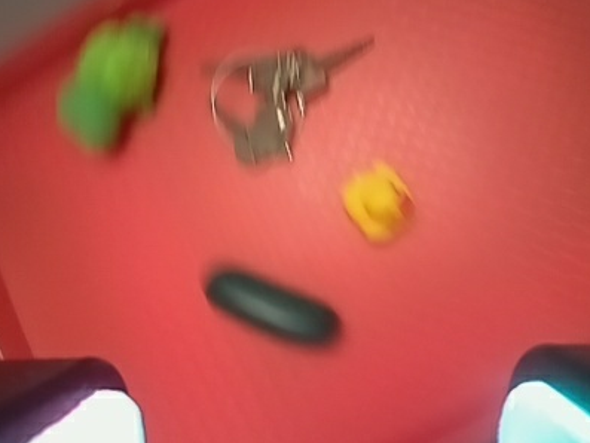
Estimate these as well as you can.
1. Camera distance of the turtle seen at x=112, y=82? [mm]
Around 261 millimetres.
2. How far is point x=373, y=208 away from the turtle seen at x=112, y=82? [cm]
15 centimetres
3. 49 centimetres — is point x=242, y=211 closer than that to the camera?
yep
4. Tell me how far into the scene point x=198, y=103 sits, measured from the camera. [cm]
Approximately 27 centimetres.
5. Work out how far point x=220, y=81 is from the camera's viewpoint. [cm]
Roughly 26 centimetres from the viewpoint.
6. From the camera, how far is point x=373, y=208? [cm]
It's 24 centimetres away.
